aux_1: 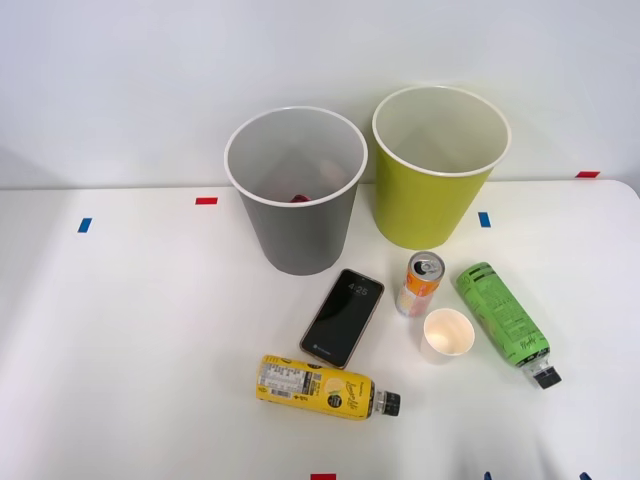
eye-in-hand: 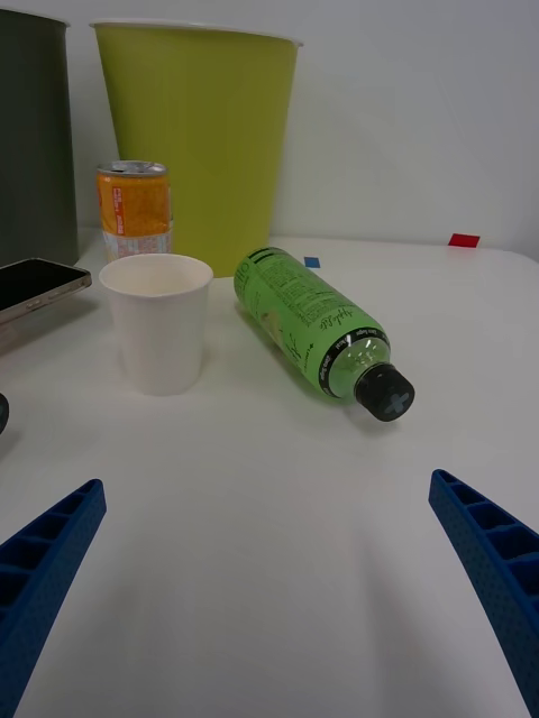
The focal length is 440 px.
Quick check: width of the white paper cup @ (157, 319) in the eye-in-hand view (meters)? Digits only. 0.063
